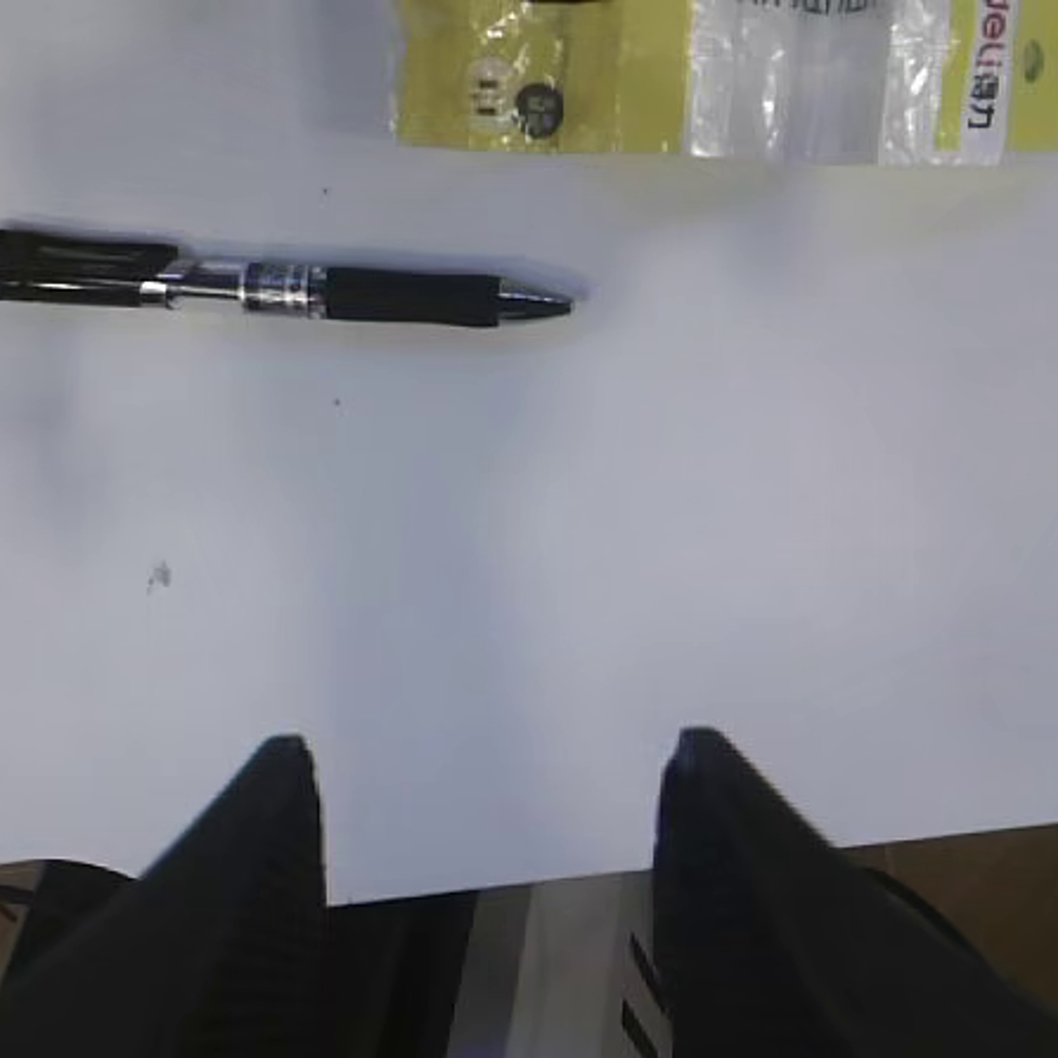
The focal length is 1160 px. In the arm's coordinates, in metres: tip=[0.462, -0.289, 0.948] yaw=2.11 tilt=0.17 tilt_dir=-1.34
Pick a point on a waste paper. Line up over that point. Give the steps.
Waste paper: pixel (713, 72)
Spot straight below the gripper: (578, 392)
Offset right in the picture ≈ 0.025 m
Offset up in the picture ≈ 0.067 m
Picture right, in the arm's axes = (cos(yaw), sin(yaw)) = (cos(2.11), sin(2.11)) = (-0.513, 0.858)
Picture up, in the arm's axes = (-sin(yaw), cos(yaw)) = (-0.858, -0.513)
Move = offset right × picture right + offset up × picture up = 0.025 × (-0.513, 0.858) + 0.067 × (-0.858, -0.513) = (-0.070, -0.013) m
Target = tip + move = (0.462, -0.289) + (-0.070, -0.013) = (0.392, -0.302) m
Distance to move = √((-0.070)² + (-0.013)²) = 0.071 m
Lined up already (within 0.02 m)? 0.071 ≥ 0.02, so no
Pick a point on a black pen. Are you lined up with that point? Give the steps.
Black pen: pixel (254, 285)
Spot straight below the gripper: (578, 392)
Offset right in the picture ≈ -0.071 m
Offset up in the picture ≈ 0.023 m
Picture right, in the arm's axes = (cos(yaw), sin(yaw)) = (cos(2.11), sin(2.11)) = (-0.513, 0.858)
Picture up, in the arm's axes = (-sin(yaw), cos(yaw)) = (-0.858, -0.513)
Move = offset right × picture right + offset up × picture up = -0.071 × (-0.513, 0.858) + 0.023 × (-0.858, -0.513) = (0.017, -0.073) m
Target = tip + move = (0.462, -0.289) + (0.017, -0.073) = (0.479, -0.362) m
Distance to move = √(0.017² + (-0.073)²) = 0.075 m
Lined up (within 0.02 m)? 0.075 ≥ 0.02, so no
